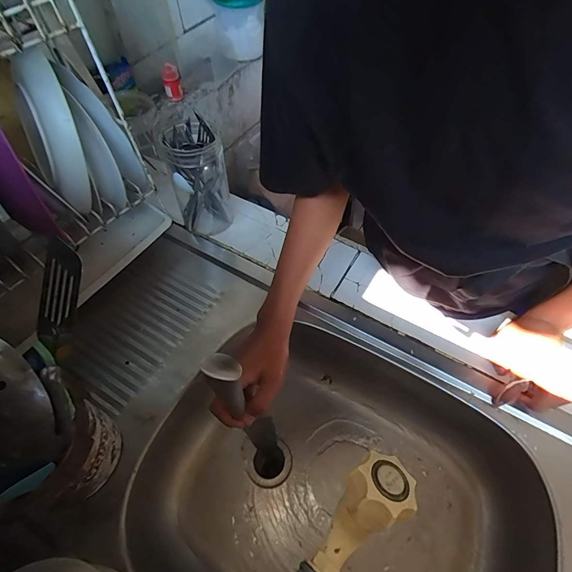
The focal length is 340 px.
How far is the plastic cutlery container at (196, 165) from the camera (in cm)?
55.9
